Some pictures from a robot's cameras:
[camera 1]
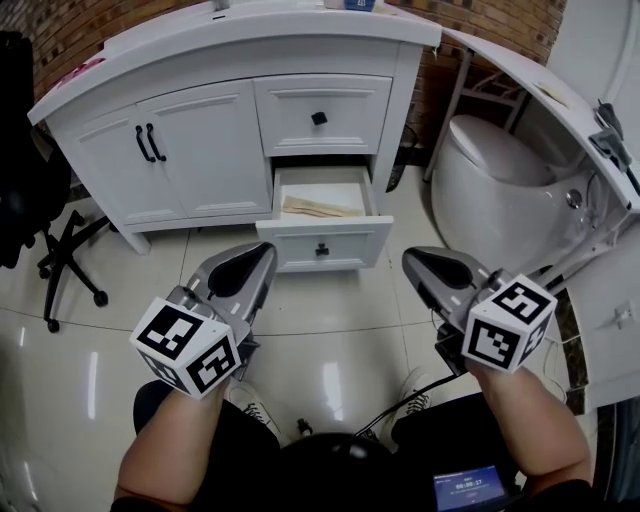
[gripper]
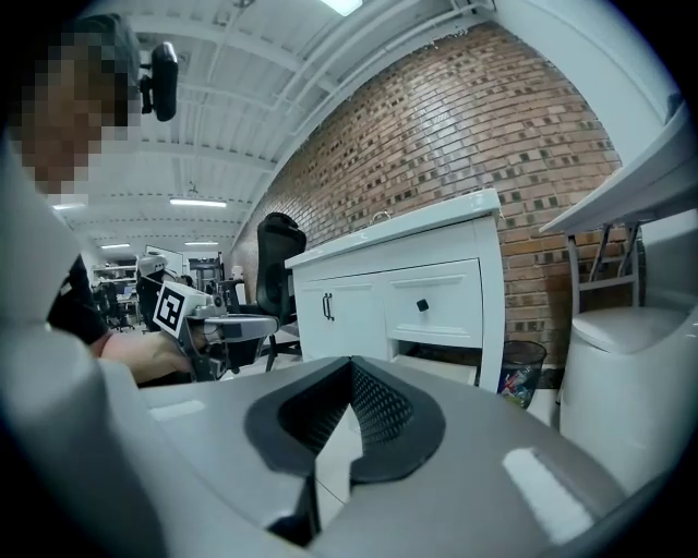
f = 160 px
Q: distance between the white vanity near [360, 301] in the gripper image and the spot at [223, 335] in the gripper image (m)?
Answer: 0.467m
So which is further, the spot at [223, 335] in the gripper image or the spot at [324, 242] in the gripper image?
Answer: The spot at [324, 242] in the gripper image
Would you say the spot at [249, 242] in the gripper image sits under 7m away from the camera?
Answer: Yes
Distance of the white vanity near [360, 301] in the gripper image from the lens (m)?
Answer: 0.603m
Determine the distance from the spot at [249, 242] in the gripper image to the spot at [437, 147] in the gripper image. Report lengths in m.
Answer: 4.456m
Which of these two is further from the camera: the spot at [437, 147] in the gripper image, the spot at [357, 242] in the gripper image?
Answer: The spot at [437, 147] in the gripper image
